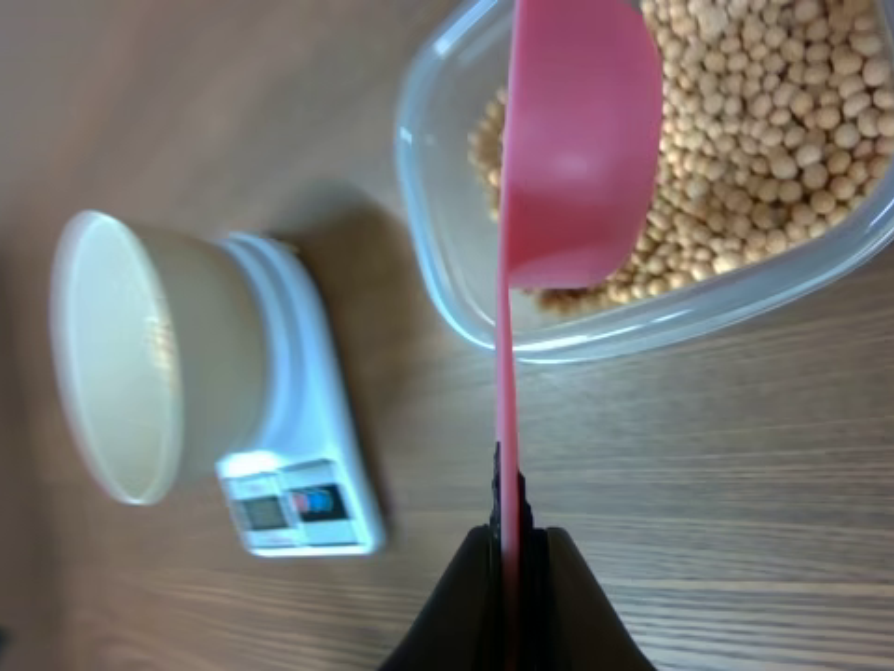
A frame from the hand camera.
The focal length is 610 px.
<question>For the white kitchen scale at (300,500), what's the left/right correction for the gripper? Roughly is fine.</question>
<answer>6 inches to the left</answer>
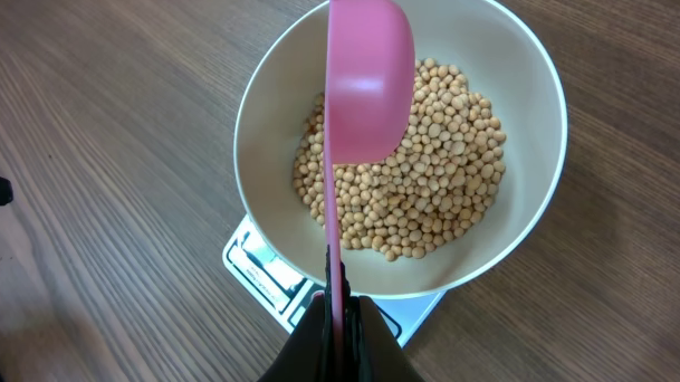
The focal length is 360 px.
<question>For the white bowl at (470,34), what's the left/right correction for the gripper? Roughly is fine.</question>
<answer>3 inches to the right</answer>
